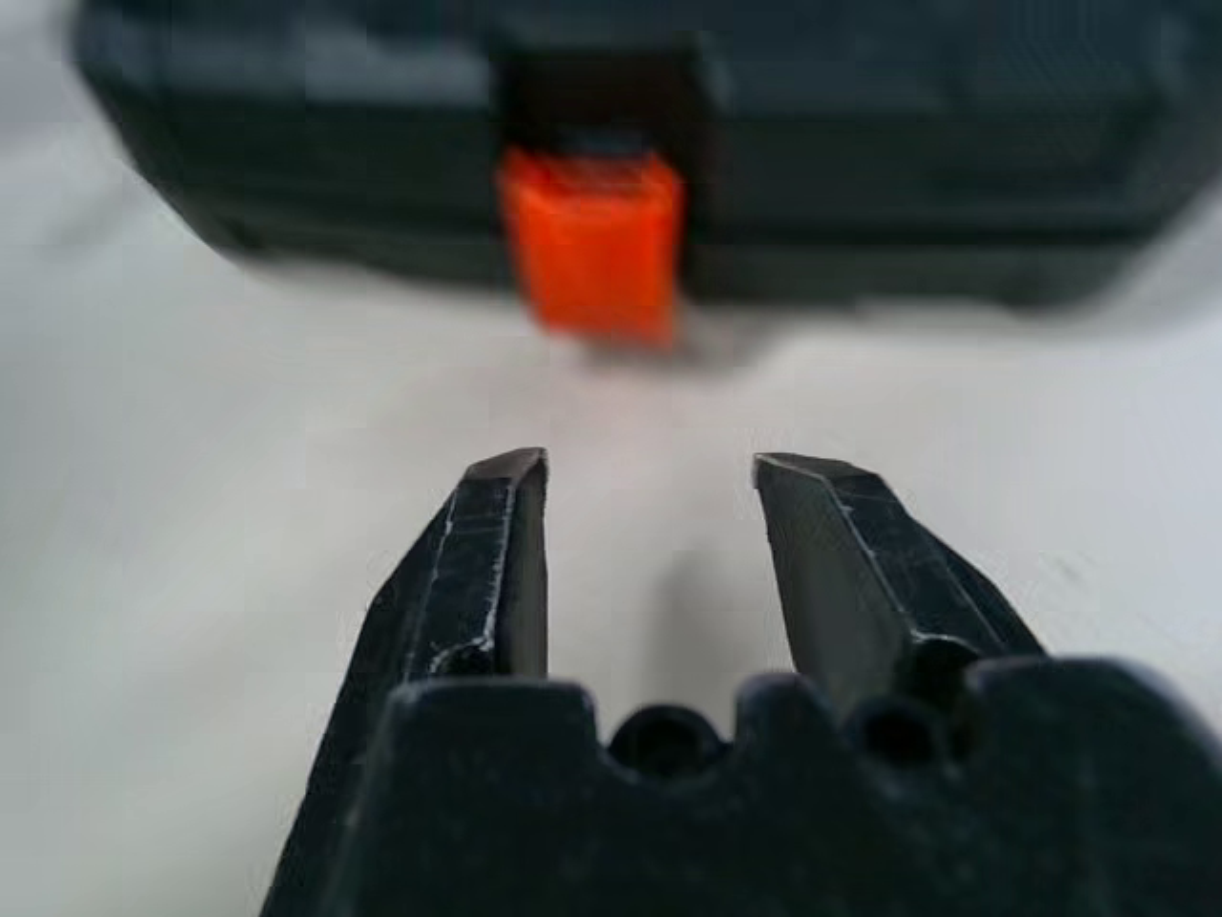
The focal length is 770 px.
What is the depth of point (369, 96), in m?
0.145
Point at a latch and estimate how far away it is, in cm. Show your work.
Pixel: (590, 237)
Opposite edges: (585, 338), (593, 155)
Apparent span = √((593 − 585)² + (338 − 155)²) = 183 px
True span ≈ 3.5 cm
Distance from the camera = focal length × true span ÷ apparent span = 770 × 3.5 ÷ 183 = 14.7 cm
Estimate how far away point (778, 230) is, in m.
0.151
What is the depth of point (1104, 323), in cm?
16.1
